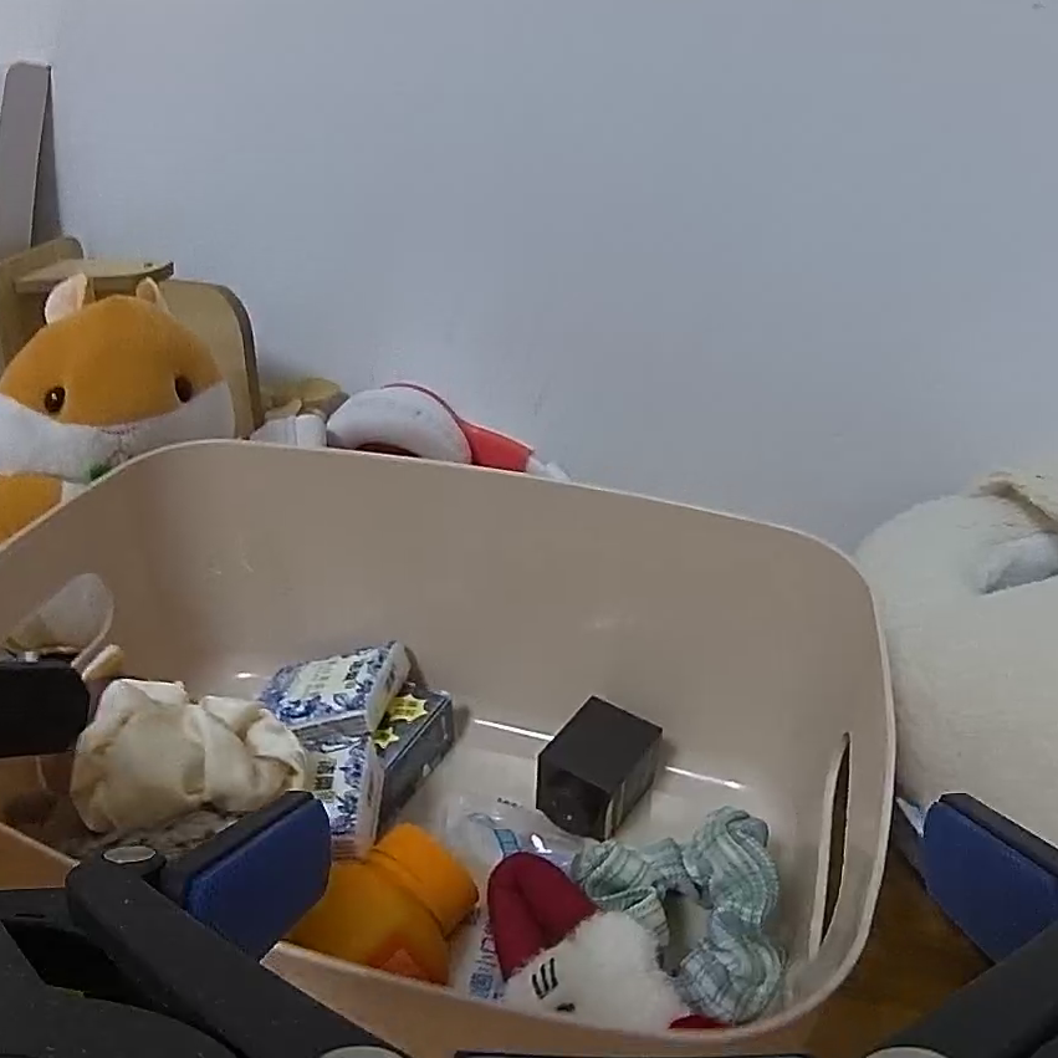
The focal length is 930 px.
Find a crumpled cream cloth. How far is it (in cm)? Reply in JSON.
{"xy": [184, 749], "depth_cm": 25.4}
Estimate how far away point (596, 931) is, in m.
0.252
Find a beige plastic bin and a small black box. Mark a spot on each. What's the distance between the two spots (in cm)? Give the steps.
Beige plastic bin: at (520, 525), depth ≈ 34.8 cm
Small black box: at (601, 767), depth ≈ 33.8 cm
Difference in the image plane ≈ 9.5 cm
Depth difference = 34.8 - 33.8 = 1.0 cm
Total distance = sqrt(difference in the image plane^2 + depth difference^2) = sqrt(9.5^2 + 1.0^2) = 9.6 cm
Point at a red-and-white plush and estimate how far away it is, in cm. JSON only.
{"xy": [570, 947], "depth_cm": 25.1}
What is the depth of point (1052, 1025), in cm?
6.3
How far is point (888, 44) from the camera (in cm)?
38.0
